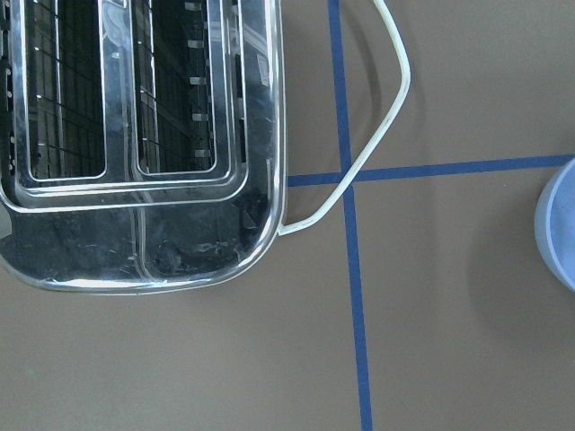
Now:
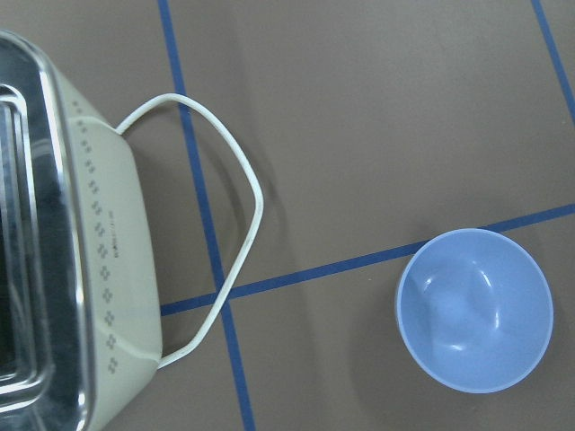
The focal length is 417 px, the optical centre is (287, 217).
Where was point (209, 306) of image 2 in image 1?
[334, 185]
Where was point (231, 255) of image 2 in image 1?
[362, 136]
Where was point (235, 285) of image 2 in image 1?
[363, 168]
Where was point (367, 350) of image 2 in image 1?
[489, 257]
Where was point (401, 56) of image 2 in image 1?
out of view
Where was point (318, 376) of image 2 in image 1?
[433, 274]
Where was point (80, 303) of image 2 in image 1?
[280, 109]
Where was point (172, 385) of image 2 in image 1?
[285, 257]
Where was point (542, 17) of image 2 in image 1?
out of view
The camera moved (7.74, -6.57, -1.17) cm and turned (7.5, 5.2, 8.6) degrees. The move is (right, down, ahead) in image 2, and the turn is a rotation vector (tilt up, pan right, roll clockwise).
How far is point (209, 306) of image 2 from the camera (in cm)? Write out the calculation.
Same point in image 1: (334, 185)
Lens distortion: small
Corrected for the turn = (334, 185) rotated by (-7.5, -5.2, -8.6) degrees = (295, 236)
Disparity in x = 295 - 209 = 86 px
Pixels from centre = 295 - 287 = 8 px
Depth = (focal length * move right - pixels from centre * move ahead) / disparity = (417 * 7.74 - 8 * (-1.17)) / 86 = (3227.58 - (-9.36)) / 86 = 3236.94 / 86 = 37.6 cm
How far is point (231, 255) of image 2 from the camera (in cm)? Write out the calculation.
Same point in image 1: (362, 136)
Lens distortion: small
Corrected for the turn = (362, 136) rotated by (-7.5, -5.2, -8.6) degrees = (314, 185)
Disparity in x = 314 - 231 = 83 px
Pixels from centre = 314 - 287 = 27 px
Depth = (focal length * move right - pixels from centre * move ahead) / disparity = (417 * 7.74 - 27 * (-1.17)) / 83 = (3227.58 - (-31.59)) / 83 = 3259.17 / 83 = 39.3 cm
